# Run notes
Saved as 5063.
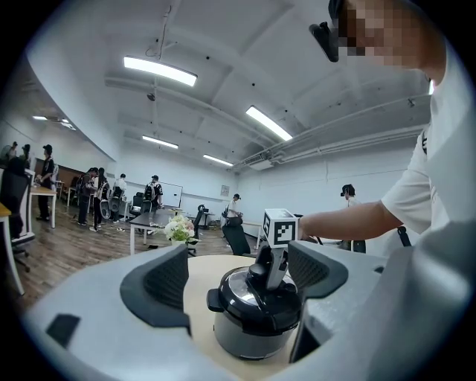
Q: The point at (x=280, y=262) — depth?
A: roughly 0.23 m
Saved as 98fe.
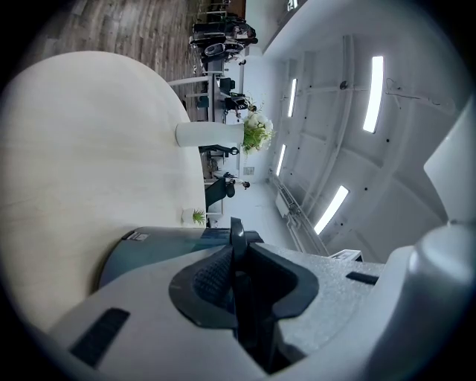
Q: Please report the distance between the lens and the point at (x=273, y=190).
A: roughly 5.53 m
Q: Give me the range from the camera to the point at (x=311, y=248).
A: roughly 2.91 m
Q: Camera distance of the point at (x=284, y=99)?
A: roughly 3.63 m
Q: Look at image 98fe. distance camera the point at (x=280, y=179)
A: roughly 4.61 m
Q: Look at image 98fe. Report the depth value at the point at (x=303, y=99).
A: roughly 2.88 m
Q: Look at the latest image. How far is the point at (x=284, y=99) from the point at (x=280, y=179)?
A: roughly 3.34 m
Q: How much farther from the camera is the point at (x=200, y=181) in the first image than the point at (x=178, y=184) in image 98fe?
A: 4.71 m
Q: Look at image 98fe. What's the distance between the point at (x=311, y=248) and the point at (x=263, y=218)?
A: roughly 1.95 m
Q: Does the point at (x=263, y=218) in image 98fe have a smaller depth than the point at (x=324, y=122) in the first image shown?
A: no
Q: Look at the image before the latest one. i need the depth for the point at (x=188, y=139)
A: roughly 3.84 m
